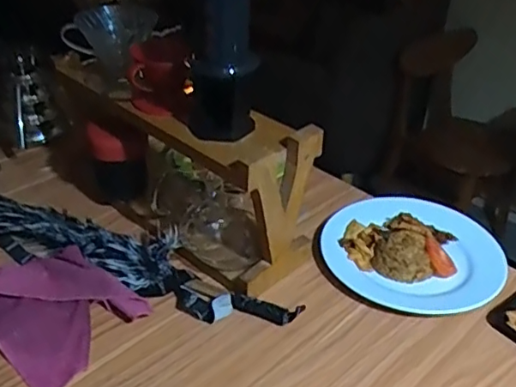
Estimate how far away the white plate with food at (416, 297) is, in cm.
83.6
